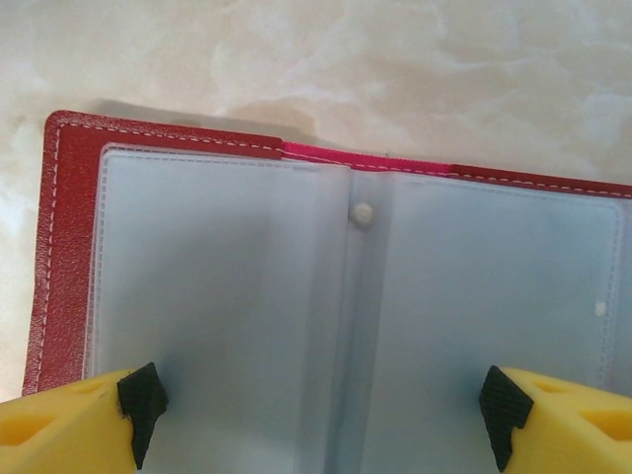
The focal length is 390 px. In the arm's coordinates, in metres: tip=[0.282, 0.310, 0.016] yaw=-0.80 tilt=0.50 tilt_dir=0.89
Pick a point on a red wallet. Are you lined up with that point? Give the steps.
Red wallet: pixel (61, 257)
Spot straight below the gripper: (319, 381)
Gap right in the picture ≈ -0.068 m
Gap up in the picture ≈ 0.032 m
Picture right, in the arm's axes = (cos(yaw), sin(yaw)) = (cos(-0.80), sin(-0.80)) = (0.697, -0.717)
Picture up, in the arm's axes = (-sin(yaw), cos(yaw)) = (0.717, 0.697)
Move = gap right × picture right + gap up × picture up = -0.068 × (0.697, -0.717) + 0.032 × (0.717, 0.697) = (-0.024, 0.071) m
Target = tip + move = (0.282, 0.310) + (-0.024, 0.071) = (0.258, 0.381) m
Length of the move = √((-0.024)² + 0.071²) = 0.075 m
Lined up (within 0.02 m)? 0.075 ≥ 0.02, so no
